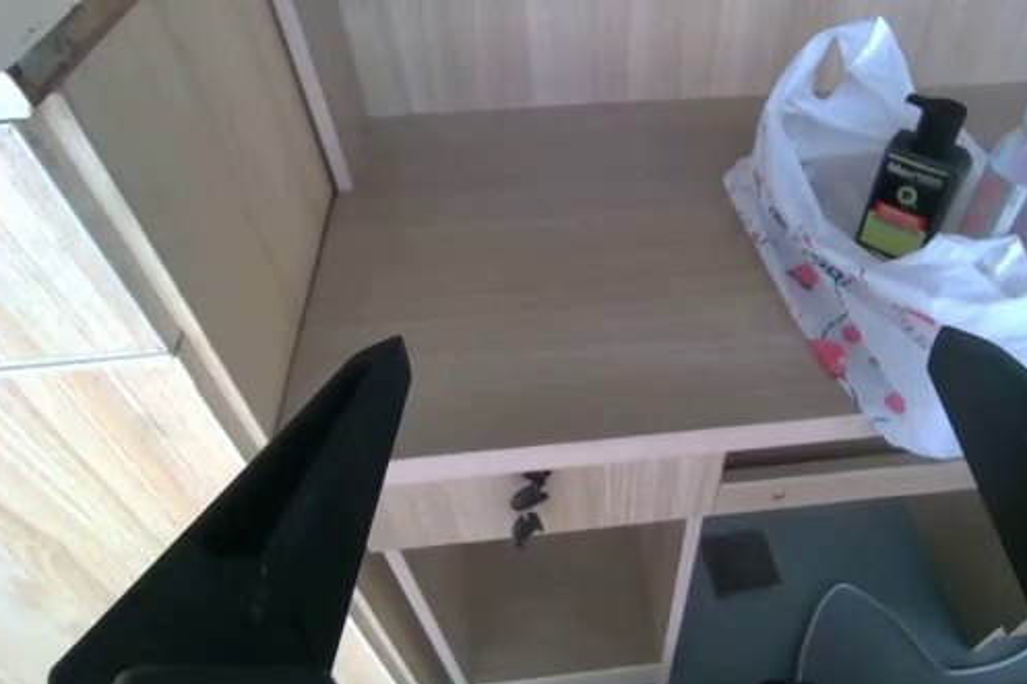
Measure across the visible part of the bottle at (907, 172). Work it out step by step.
Physical size ≈ 6.2 cm
Edges: (880, 161), (954, 193)
Size in the image = √((954 − 880)² + (193 − 161)²) = 81 px
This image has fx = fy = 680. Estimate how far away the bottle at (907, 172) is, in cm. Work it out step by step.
Distance = focal length × physical size ÷ size in the image = 680 × 6.2 ÷ 81 = 52.0 cm
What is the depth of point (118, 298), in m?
0.335
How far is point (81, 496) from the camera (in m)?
0.449
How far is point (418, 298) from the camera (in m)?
0.557
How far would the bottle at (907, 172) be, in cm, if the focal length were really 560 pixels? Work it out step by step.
Distance = focal length × physical size ÷ size in the image = 560 × 6.2 ÷ 81 = 42.9 cm
